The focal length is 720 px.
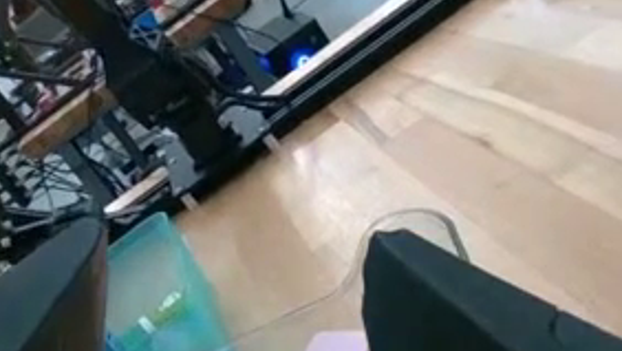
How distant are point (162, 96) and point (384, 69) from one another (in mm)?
232

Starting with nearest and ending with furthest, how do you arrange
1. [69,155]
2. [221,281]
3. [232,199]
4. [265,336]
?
[265,336] → [221,281] → [232,199] → [69,155]

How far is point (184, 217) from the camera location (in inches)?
29.25

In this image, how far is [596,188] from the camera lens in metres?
0.426

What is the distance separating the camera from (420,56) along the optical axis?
0.736 meters

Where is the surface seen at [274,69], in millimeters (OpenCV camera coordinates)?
(-136, -380, 2577)

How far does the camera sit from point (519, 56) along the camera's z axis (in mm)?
612

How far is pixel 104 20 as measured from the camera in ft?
2.184

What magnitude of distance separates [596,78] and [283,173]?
0.286 metres

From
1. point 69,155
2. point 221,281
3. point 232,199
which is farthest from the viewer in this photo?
point 69,155

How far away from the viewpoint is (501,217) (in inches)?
17.81

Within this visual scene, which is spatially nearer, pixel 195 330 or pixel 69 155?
pixel 195 330

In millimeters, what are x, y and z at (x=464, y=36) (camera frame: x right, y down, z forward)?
(141, -133, 711)

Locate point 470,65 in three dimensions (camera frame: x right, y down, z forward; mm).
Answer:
(134, -97, 652)

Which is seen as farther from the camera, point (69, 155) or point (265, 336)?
point (69, 155)

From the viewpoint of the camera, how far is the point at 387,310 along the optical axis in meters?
0.100

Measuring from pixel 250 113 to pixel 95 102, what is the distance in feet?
3.941

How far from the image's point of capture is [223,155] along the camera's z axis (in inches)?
29.82

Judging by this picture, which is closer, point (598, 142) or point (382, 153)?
point (598, 142)

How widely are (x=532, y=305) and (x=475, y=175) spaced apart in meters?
0.431

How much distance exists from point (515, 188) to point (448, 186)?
0.053 meters

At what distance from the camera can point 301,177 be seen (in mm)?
663
